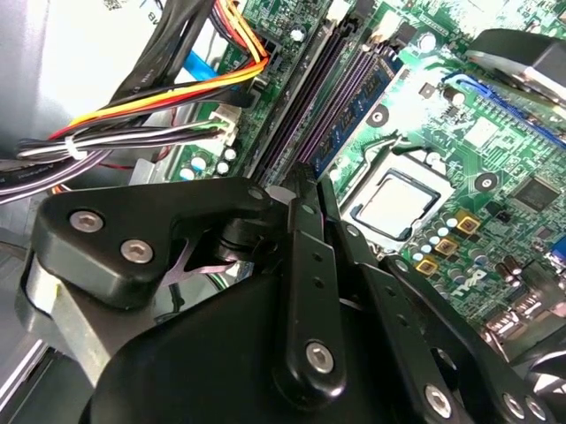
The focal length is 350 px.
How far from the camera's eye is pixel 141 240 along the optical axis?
0.08m

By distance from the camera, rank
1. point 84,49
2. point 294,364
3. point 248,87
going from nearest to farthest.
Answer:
point 294,364 < point 248,87 < point 84,49

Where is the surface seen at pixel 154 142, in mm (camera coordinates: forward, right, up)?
(139, -51, 26)

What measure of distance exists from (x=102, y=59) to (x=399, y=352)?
19.6 centimetres

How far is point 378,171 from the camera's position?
18.8 cm

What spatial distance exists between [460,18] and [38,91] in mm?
220

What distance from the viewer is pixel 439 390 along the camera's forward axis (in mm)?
69

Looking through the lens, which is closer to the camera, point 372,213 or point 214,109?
point 214,109

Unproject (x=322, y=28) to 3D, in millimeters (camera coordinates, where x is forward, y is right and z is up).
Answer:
(146, 17, 76)

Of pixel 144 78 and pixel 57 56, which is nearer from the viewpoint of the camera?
pixel 144 78

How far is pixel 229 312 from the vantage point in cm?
7.5

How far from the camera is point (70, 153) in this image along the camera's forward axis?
13.1 cm

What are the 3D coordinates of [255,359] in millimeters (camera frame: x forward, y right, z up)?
(67, -5, -29)

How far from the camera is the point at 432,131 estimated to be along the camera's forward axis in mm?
180

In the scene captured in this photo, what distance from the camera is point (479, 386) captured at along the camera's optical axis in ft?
0.28

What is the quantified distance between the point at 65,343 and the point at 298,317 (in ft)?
0.18

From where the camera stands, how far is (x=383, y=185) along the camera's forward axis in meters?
0.19

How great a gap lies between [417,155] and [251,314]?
0.468ft

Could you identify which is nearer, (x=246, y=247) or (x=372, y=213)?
(x=246, y=247)

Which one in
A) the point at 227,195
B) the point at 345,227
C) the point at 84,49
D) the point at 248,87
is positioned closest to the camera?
the point at 227,195

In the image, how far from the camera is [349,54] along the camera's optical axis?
15.9 centimetres

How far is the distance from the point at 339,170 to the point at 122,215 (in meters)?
0.13
